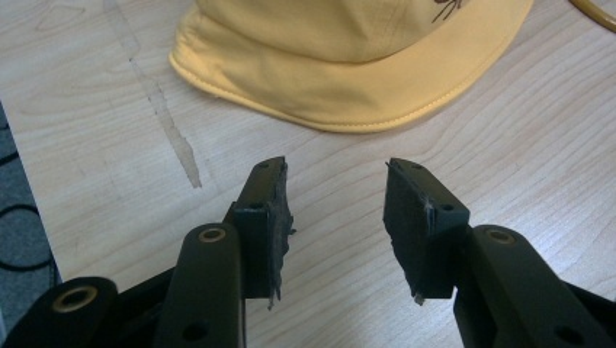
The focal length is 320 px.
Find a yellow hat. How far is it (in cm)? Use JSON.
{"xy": [345, 65], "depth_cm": 15.3}
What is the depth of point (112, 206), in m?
0.167
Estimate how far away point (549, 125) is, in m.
0.178
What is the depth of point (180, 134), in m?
0.178
